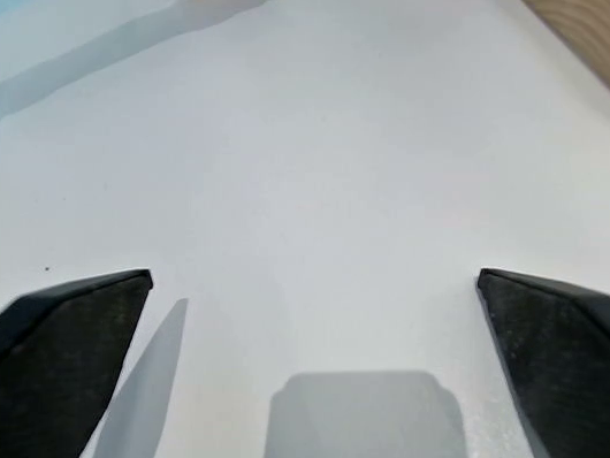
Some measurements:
pixel (x=205, y=289) z distance from camera	12.2 cm
pixel (x=191, y=418) vs pixel (x=32, y=132) nearer camera	pixel (x=191, y=418)
pixel (x=580, y=29) range from camera	15.6 cm
depth at pixel (x=414, y=379)	9.0 cm
pixel (x=526, y=45) depth value	17.0 cm
